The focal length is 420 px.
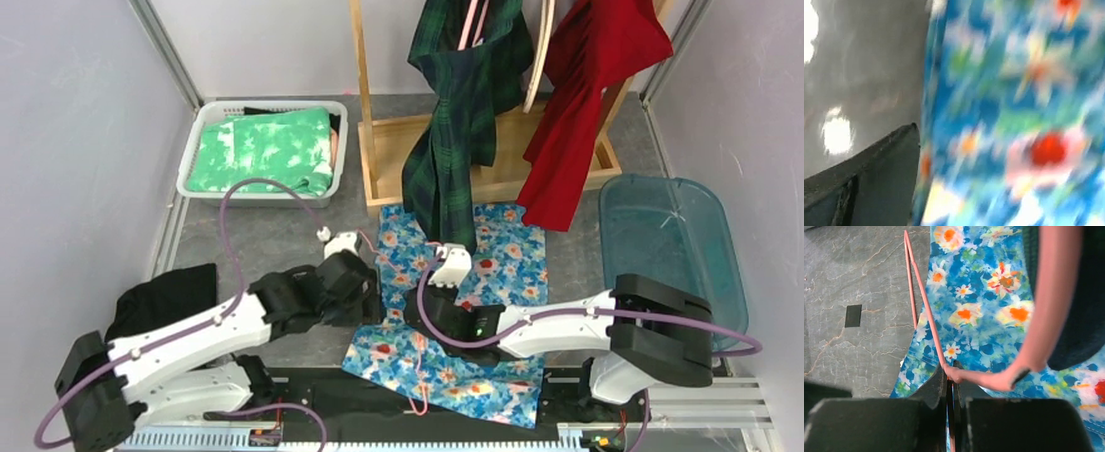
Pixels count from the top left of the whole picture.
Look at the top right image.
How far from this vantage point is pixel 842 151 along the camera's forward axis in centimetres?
22.0

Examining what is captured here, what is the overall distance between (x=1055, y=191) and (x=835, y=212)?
16.4cm

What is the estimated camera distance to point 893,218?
12.4cm

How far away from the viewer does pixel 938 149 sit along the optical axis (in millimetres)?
211

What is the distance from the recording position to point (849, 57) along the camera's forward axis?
202mm

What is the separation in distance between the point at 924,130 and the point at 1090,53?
0.096 meters

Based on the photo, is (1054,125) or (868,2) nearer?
(868,2)

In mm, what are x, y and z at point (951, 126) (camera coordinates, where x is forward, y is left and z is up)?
(208, 1, -6)

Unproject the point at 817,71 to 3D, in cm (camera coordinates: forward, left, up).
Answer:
(20.2, 6.2, 2.0)

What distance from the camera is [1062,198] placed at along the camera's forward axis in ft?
0.760

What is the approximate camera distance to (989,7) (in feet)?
0.625

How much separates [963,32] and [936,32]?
0.042 ft

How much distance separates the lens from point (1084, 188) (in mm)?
233

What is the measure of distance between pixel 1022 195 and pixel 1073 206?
0.034 m

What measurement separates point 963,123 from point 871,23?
6.4cm

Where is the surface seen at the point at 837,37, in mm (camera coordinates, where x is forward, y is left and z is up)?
(197, 53, 35)

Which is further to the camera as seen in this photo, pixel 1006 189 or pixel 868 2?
pixel 1006 189

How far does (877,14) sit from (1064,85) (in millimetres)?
101

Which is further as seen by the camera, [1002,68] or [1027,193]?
[1027,193]

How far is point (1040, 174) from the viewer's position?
0.735 feet

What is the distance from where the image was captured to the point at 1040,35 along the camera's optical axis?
7.98 inches
